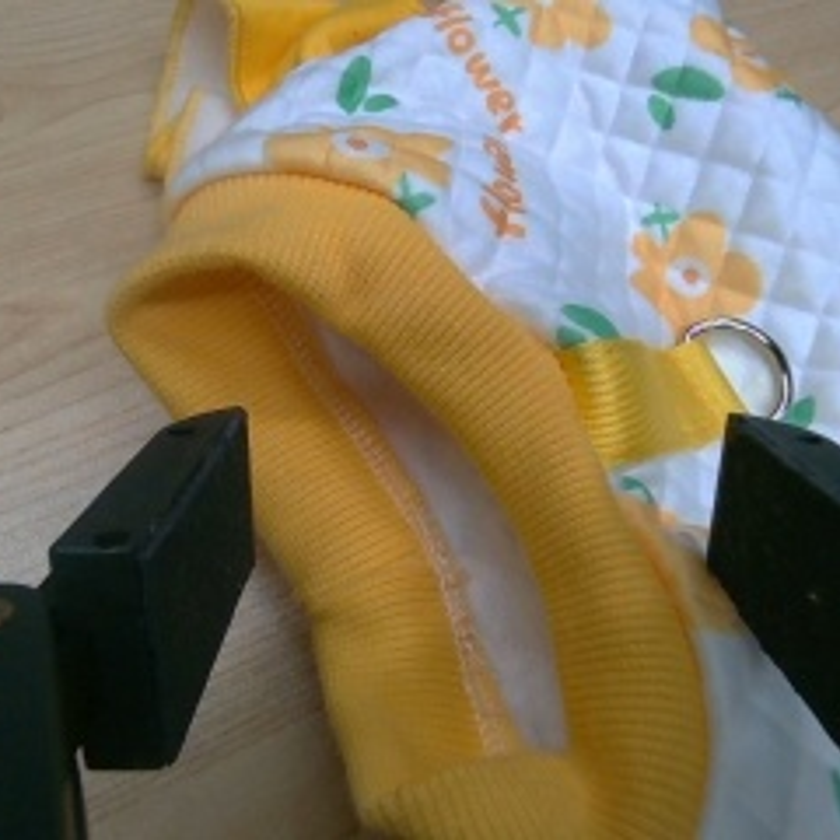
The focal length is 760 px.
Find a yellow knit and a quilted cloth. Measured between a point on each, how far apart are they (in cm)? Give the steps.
Yellow knit: at (288, 253), depth ≈ 11.2 cm
Quilted cloth: at (582, 131), depth ≈ 15.9 cm
Offset in the image plane ≈ 6.5 cm
Depth offset = 15.9 - 11.2 = 4.7 cm
Distance = sqrt(offset in the image plane^2 + depth offset^2) = sqrt(6.5^2 + 4.7^2) = 8.0 cm
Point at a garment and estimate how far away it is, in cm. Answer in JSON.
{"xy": [540, 183], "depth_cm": 14.0}
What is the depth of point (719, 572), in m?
0.089
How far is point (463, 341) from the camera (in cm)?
11.2
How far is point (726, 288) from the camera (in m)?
0.155
